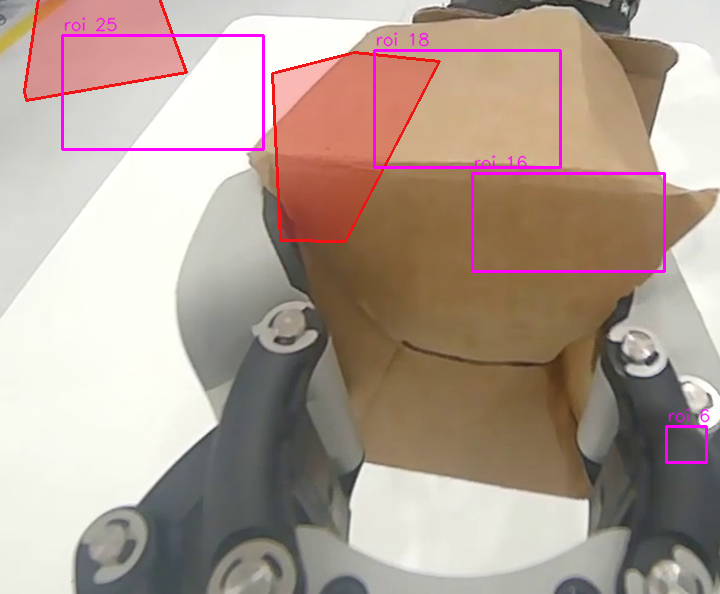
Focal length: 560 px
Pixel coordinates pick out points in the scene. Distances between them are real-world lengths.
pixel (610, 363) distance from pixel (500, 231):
2.9 centimeters
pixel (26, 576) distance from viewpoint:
33.9 centimeters
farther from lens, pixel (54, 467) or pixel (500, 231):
pixel (54, 467)
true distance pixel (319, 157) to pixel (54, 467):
34.6 centimeters
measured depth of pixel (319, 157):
10.3 centimeters
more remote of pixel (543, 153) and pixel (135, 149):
pixel (135, 149)
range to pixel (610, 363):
8.5 centimeters
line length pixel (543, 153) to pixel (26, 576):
36.8 centimeters
